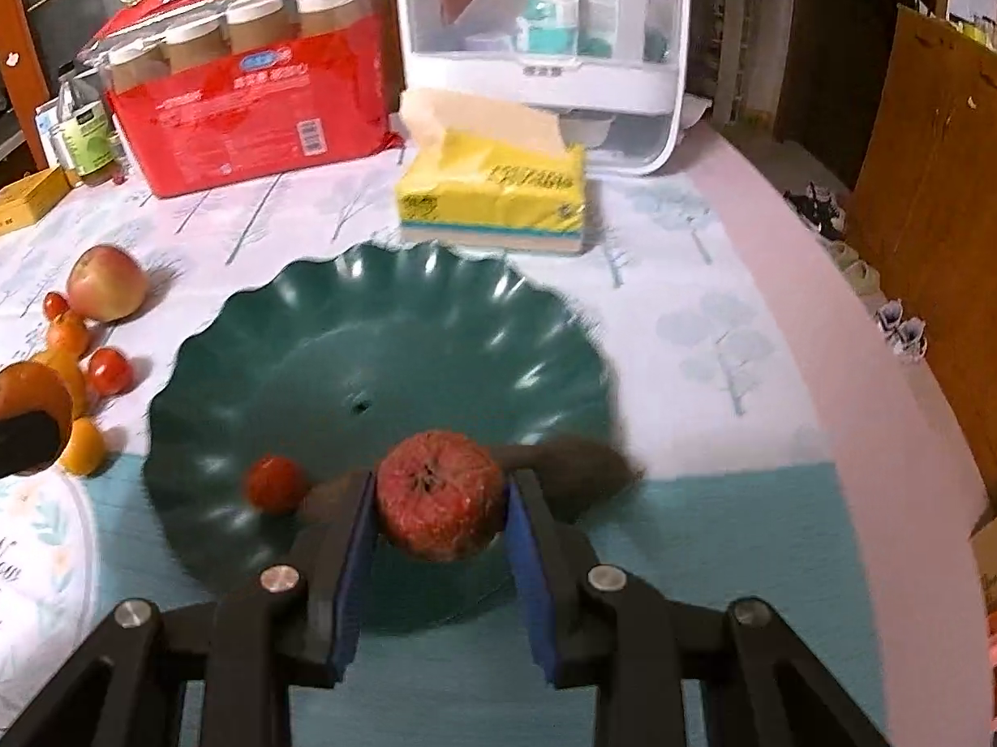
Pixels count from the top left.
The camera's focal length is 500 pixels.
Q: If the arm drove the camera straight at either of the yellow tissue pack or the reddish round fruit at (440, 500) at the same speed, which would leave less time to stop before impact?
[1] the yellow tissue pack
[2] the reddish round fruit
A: [2]
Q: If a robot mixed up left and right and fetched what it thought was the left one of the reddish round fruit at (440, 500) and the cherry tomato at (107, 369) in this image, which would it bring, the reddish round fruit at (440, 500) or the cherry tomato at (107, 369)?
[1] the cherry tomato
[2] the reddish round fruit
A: [2]
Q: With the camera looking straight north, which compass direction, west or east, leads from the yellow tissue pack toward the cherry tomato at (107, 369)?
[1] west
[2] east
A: [1]
